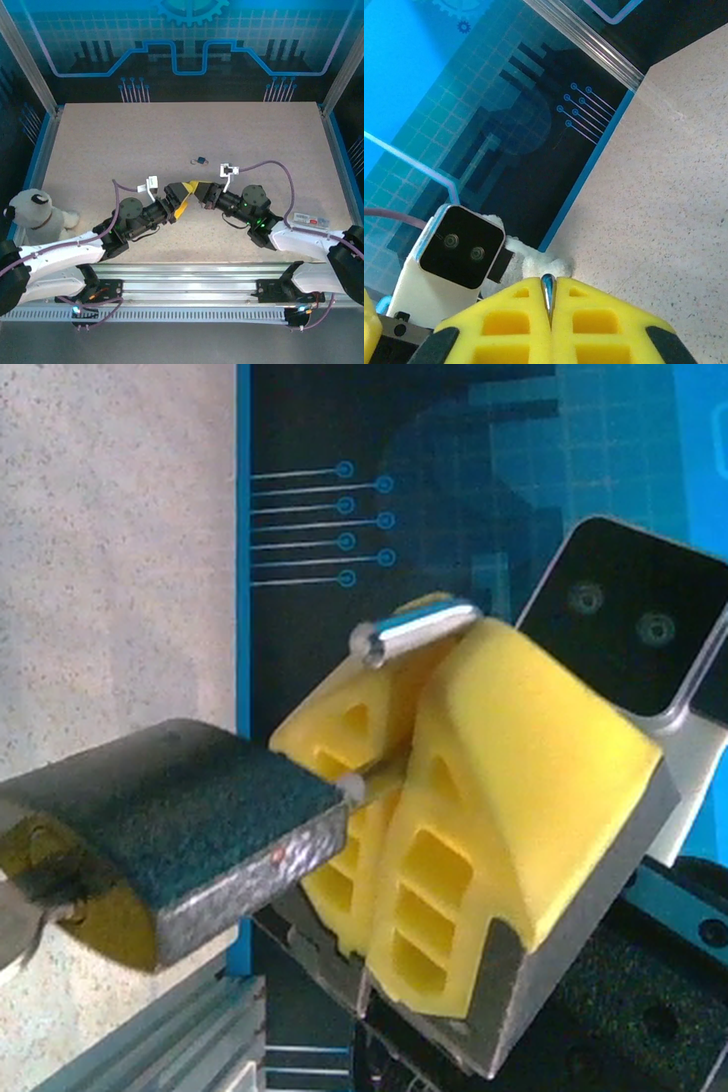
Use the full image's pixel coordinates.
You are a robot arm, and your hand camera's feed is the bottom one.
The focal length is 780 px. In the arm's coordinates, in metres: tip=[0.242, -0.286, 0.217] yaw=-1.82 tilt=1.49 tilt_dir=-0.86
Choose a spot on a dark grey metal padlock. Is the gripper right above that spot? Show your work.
Dark grey metal padlock: at (159, 831)
Where the gripper would land: (368, 916)
Gap right in the image: about -0.028 m
Gap up in the image: about 0.004 m
Image right, in the arm's axes = (cos(yaw), sin(yaw)) = (cos(-1.82), sin(-1.82)) = (-0.247, -0.969)
Image up, in the arm's axes = (-sin(yaw), cos(yaw)) = (0.969, -0.247)
Move = gap right * image right + gap up * image up = -0.028 * (-0.247, -0.969) + 0.004 * (0.969, -0.247) = (0.011, 0.026) m
New position = tip + move = (0.242, -0.286) + (0.011, 0.026) = (0.253, -0.260) m
Length of the move = sqrt(0.011^2 + 0.026^2) = 0.028 m
Lined up (within 0.02 m)? 0.028 >= 0.02, so no
